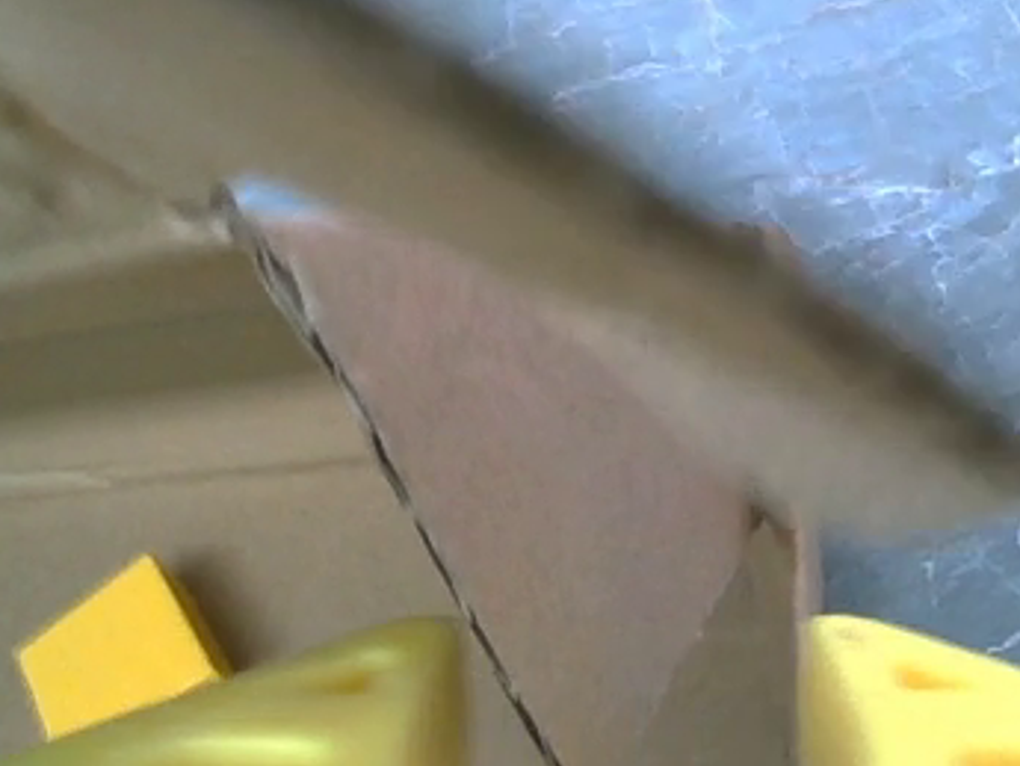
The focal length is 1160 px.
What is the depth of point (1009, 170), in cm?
28.1
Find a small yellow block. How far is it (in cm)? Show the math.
Position in the image: (128, 646)
Edge pixels: (26, 683), (192, 612)
Apparent size = √((192 - 26)² + (683 - 612)²) = 181 px
Physical size ≈ 3.5 cm
Distance = focal length × physical size / apparent size = 1160 × 3.5 / 181 = 22.4 cm
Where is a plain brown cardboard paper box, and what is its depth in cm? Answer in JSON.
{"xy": [96, 459], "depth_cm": 28.2}
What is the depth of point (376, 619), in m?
0.23
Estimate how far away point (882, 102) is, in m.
0.31
